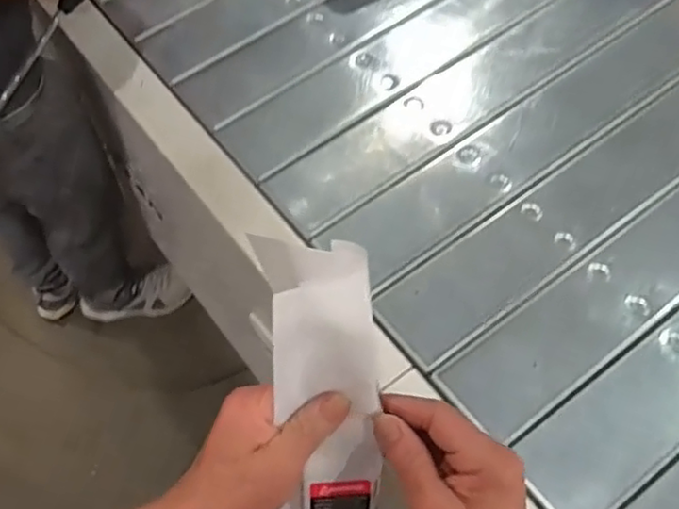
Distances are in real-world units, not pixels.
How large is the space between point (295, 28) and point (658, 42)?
48.6 centimetres

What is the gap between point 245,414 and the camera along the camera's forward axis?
13.06 inches

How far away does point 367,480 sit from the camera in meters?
0.366

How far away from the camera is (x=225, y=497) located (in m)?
0.328

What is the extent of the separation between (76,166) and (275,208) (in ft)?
1.105

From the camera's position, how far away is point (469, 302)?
724mm

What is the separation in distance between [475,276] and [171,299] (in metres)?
0.927

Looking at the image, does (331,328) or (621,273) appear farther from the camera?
(621,273)

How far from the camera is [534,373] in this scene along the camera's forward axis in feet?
2.282

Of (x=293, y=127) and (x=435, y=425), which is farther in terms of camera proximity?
(x=293, y=127)

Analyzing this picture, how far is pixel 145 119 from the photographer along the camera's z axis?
81.5 centimetres

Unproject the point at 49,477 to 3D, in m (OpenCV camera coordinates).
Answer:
(-0.685, 0.526, 1.413)

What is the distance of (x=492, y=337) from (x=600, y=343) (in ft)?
0.355

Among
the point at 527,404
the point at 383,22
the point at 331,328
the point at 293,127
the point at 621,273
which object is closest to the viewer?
the point at 331,328

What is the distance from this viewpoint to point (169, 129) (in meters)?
0.814

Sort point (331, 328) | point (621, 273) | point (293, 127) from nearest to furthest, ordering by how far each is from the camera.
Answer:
point (331, 328)
point (621, 273)
point (293, 127)

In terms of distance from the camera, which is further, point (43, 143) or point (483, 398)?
point (43, 143)

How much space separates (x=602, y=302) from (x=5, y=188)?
30.18 inches

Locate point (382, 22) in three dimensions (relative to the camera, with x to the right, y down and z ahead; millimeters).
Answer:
(55, -338, 967)

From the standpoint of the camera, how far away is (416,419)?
1.144ft

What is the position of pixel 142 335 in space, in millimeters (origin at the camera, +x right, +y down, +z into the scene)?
(-489, 199, 1521)

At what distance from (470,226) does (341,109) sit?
9.37 inches

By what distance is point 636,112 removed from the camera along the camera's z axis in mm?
880
